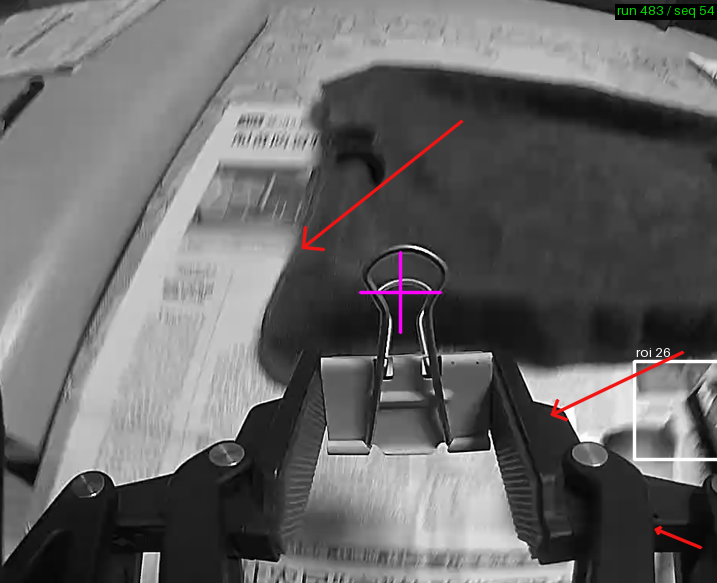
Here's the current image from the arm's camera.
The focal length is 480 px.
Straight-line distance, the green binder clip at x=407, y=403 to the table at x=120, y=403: 158 mm.
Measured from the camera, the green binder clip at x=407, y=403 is 113 mm away.
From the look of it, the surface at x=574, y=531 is 62 mm from the camera.
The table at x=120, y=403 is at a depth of 205 mm.
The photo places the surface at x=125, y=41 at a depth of 353 mm.
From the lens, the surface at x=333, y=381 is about 113 mm away.
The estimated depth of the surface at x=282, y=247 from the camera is 264 mm.
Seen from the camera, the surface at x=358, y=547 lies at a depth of 169 mm.
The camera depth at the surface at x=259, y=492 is 73 mm.
